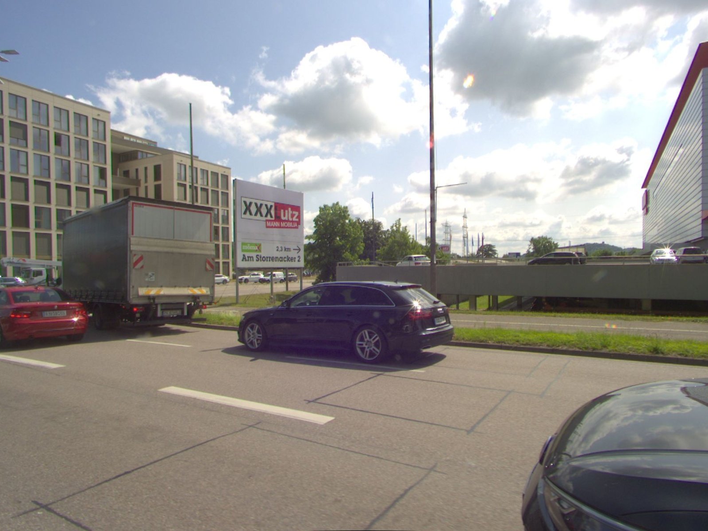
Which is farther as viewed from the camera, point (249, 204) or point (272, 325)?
point (249, 204)

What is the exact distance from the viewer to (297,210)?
83.0ft

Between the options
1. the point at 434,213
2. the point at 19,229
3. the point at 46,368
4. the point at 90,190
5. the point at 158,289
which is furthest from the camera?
the point at 90,190

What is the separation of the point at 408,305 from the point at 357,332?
1050 mm

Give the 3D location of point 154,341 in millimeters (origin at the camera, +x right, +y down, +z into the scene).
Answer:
(-5090, 1866, 11167)

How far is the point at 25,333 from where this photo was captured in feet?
33.3

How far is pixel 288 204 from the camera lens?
2471cm

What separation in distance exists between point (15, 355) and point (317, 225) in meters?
28.6

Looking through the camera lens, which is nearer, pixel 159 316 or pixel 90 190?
pixel 159 316

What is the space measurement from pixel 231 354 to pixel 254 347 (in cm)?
56

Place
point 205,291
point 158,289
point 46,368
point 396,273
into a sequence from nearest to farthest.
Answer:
point 46,368 < point 158,289 < point 205,291 < point 396,273

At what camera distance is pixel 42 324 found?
10323mm

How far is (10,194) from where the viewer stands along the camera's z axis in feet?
192

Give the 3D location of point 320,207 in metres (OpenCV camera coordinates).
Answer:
(-3.00, -5.05, 39.29)

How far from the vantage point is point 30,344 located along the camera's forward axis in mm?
10830

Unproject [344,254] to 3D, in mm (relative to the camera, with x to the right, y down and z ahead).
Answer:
(-785, -939, 37936)

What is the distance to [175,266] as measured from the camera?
12.8 meters

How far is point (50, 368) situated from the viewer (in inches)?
303

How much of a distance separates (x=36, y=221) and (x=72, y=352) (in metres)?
64.4

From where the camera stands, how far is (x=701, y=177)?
186 ft

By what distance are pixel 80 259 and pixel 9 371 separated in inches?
326

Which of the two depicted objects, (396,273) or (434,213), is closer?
(434,213)

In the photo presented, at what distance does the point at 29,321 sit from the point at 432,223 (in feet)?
38.9
